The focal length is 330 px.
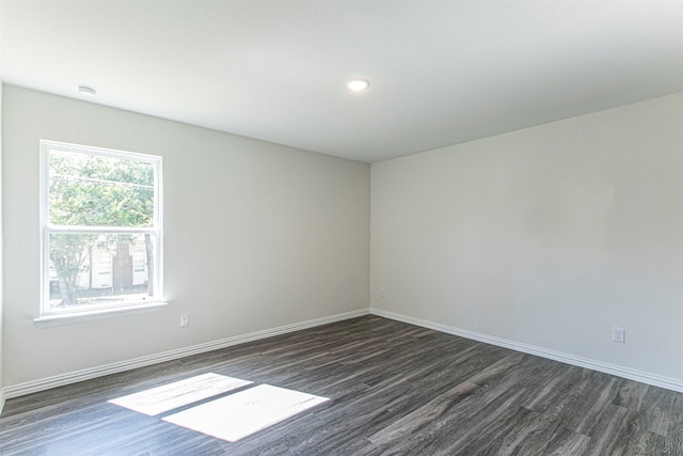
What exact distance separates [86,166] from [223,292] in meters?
1.77

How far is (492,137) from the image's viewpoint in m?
3.86

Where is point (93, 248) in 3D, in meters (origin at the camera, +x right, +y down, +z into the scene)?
(-2.24, 0.18, 2.96)

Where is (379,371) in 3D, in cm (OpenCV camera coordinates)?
(36, 134, 309)

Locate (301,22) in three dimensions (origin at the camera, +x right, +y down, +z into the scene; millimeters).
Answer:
(-218, -1115, 1791)

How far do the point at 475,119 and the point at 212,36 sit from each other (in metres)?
2.48

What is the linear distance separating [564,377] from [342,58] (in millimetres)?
3253

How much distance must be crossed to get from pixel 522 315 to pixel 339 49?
10.7ft

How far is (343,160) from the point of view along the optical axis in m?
4.94

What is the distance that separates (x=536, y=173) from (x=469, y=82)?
5.25ft

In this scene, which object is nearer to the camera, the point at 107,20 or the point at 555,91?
the point at 107,20

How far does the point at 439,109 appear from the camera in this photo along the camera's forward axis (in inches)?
119

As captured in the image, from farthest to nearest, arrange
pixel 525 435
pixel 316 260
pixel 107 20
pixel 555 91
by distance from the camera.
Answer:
pixel 316 260
pixel 555 91
pixel 525 435
pixel 107 20

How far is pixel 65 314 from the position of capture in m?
2.78

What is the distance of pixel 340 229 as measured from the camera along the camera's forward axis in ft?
16.0

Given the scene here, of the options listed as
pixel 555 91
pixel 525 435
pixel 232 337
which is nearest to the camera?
pixel 525 435

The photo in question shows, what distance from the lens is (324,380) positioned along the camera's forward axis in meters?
2.88

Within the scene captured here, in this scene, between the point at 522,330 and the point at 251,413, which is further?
the point at 522,330

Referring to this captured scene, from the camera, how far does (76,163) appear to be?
290 cm

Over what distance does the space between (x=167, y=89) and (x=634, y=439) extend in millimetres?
4103

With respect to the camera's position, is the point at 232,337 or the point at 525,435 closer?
the point at 525,435

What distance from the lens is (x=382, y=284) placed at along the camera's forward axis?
202 inches

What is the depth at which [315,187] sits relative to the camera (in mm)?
4594
